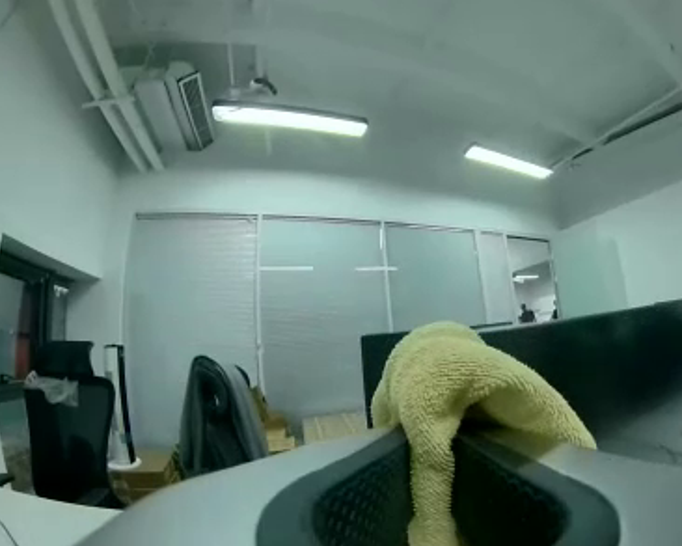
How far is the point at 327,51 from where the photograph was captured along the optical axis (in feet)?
6.686

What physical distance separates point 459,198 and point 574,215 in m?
1.858

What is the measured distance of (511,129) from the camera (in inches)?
112.18

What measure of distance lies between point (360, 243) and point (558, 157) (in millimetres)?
3267

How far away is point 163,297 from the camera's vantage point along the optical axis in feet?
7.584

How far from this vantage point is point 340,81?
252.4cm

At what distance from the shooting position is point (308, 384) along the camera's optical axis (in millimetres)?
2362

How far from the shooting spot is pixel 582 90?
198.5cm

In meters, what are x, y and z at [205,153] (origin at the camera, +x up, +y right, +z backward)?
(1.130, -1.334, -2.637)

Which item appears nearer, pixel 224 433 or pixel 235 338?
pixel 224 433

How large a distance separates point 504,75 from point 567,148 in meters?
1.745

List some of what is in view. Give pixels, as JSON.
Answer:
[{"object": "monitor", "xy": [641, 349]}, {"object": "cloth", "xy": [463, 388]}]

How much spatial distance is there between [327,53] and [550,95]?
7.683 feet

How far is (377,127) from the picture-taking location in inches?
119.70

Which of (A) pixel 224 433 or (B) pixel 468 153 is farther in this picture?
(B) pixel 468 153

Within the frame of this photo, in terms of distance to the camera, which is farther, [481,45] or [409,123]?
[409,123]

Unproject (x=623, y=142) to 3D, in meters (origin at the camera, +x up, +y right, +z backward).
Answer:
(1.828, 3.504, -2.294)

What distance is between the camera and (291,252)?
2.591 meters
